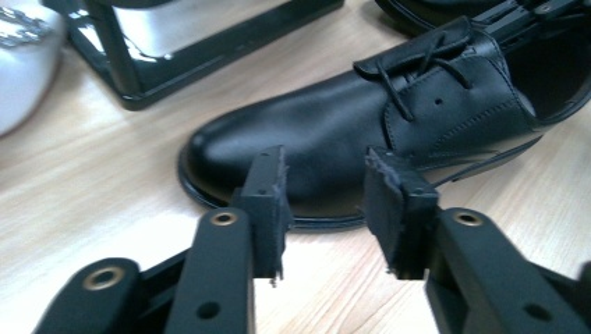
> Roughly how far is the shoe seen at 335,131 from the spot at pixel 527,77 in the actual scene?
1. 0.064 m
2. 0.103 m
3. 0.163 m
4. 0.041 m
3.
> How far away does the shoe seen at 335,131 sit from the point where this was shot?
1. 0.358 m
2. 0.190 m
2.
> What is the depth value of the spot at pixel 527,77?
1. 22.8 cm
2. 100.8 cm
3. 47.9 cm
1.
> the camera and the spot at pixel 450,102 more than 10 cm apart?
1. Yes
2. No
1.
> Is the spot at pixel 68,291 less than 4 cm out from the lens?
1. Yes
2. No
2.
